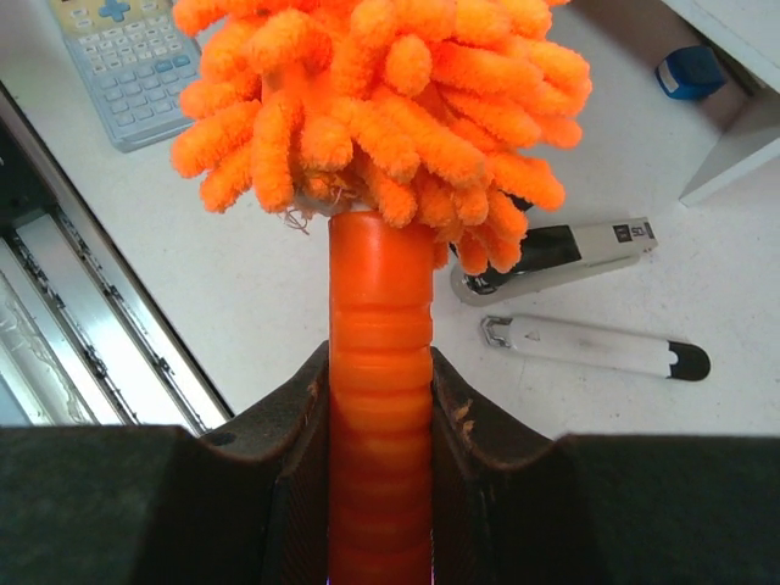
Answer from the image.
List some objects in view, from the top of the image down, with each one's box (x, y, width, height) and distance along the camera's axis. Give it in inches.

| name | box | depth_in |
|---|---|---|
| calculator | [46, 0, 154, 152] | 13.3 |
| white shelf | [663, 0, 117, 205] | 11.8 |
| stapler | [451, 217, 206, 89] | 12.2 |

